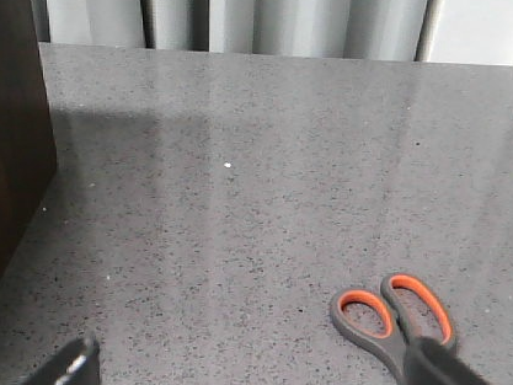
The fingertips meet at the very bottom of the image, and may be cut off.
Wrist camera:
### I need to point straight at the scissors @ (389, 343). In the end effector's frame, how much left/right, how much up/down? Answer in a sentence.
Move 84 mm to the right and 136 mm down.

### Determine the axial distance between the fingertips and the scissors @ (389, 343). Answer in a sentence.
I'd say 223 mm.

